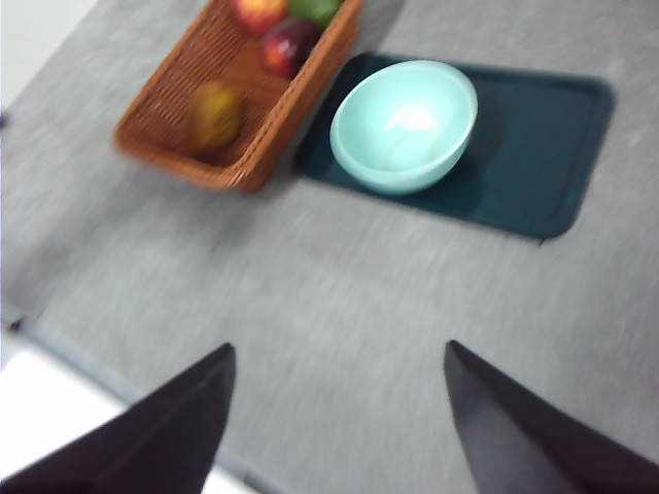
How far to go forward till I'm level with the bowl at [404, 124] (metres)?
About 0.354 m, forward only.
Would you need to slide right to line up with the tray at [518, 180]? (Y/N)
Y.
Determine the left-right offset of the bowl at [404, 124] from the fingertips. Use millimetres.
From here, 64 mm right.
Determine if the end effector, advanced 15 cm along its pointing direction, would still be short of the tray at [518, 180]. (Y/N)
Y.
